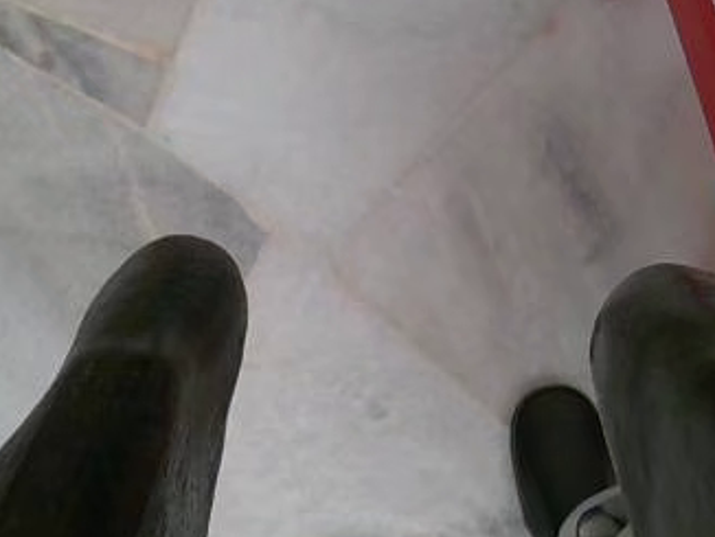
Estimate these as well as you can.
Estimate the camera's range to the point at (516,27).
66.2 cm.

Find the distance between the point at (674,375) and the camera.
8.2 cm.

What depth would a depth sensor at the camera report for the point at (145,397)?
7.0 cm.

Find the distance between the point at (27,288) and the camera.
69.9 cm.

